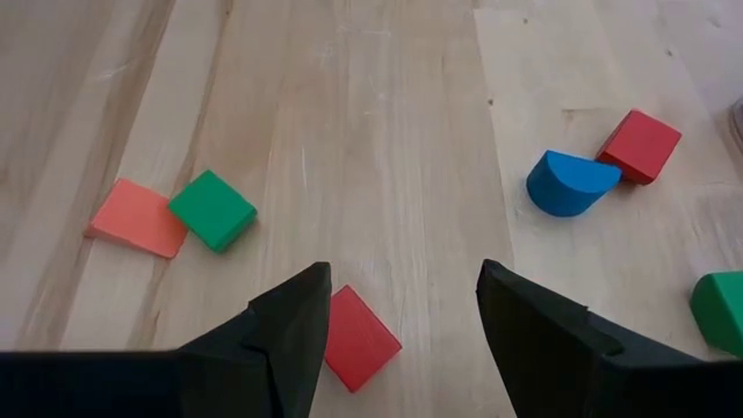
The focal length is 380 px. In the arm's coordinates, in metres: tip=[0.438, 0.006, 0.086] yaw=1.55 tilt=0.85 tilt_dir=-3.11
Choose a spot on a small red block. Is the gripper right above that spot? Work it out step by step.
Small red block: at (359, 338)
Where the gripper would land: (406, 334)
Error right in the picture ~ -0.022 m
Error up in the picture ~ -0.005 m
Picture right, in the arm's axes = (cos(yaw), sin(yaw)) = (cos(1.55), sin(1.55)) = (0.021, 1.000)
Picture up, in the arm's axes = (-sin(yaw), cos(yaw)) = (-1.000, 0.021)
Move = error right * picture right + error up * picture up = -0.022 * (0.021, 1.000) + (-0.005) * (-1.000, 0.021) = (0.005, -0.022) m
Goal = tip + move = (0.438, 0.006) + (0.005, -0.022) = (0.443, -0.016) m
Length of the move = sqrt(0.005**2 + (-0.022)**2) = 0.023 m
Lined up (within 0.02 m)? 0.023 >= 0.02, so no
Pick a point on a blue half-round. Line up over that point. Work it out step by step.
Blue half-round: at (570, 184)
Where the gripper would land: (406, 334)
Error right in the picture ~ 0.084 m
Error up in the picture ~ 0.068 m
Picture right, in the arm's axes = (cos(yaw), sin(yaw)) = (cos(1.55), sin(1.55)) = (0.021, 1.000)
Picture up, in the arm's axes = (-sin(yaw), cos(yaw)) = (-1.000, 0.021)
Move = error right * picture right + error up * picture up = 0.084 * (0.021, 1.000) + 0.068 * (-1.000, 0.021) = (-0.066, 0.085) m
Goal = tip + move = (0.438, 0.006) + (-0.066, 0.085) = (0.372, 0.091) m
Length of the move = sqrt((-0.066)**2 + 0.085**2) = 0.108 m
Lined up already (within 0.02 m)? 0.108 >= 0.02, so no
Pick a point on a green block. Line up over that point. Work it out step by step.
Green block: at (214, 209)
Where the gripper would land: (406, 334)
Error right in the picture ~ -0.098 m
Error up in the picture ~ 0.058 m
Picture right, in the arm's axes = (cos(yaw), sin(yaw)) = (cos(1.55), sin(1.55)) = (0.021, 1.000)
Picture up, in the arm's axes = (-sin(yaw), cos(yaw)) = (-1.000, 0.021)
Move = error right * picture right + error up * picture up = -0.098 * (0.021, 1.000) + 0.058 * (-1.000, 0.021) = (-0.060, -0.097) m
Goal = tip + move = (0.438, 0.006) + (-0.060, -0.097) = (0.378, -0.091) m
Length of the move = sqrt((-0.060)**2 + (-0.097)**2) = 0.114 m
Lined up already (within 0.02 m)? 0.114 >= 0.02, so no
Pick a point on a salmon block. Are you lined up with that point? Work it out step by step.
Salmon block: at (135, 217)
Where the gripper would land: (406, 334)
Error right in the picture ~ -0.140 m
Error up in the picture ~ 0.054 m
Picture right, in the arm's axes = (cos(yaw), sin(yaw)) = (cos(1.55), sin(1.55)) = (0.021, 1.000)
Picture up, in the arm's axes = (-sin(yaw), cos(yaw)) = (-1.000, 0.021)
Move = error right * picture right + error up * picture up = -0.140 * (0.021, 1.000) + 0.054 * (-1.000, 0.021) = (-0.057, -0.139) m
Goal = tip + move = (0.438, 0.006) + (-0.057, -0.139) = (0.381, -0.133) m
Length of the move = sqrt((-0.057)**2 + (-0.139)**2) = 0.150 m
Lined up (within 0.02 m)? 0.150 >= 0.02, so no
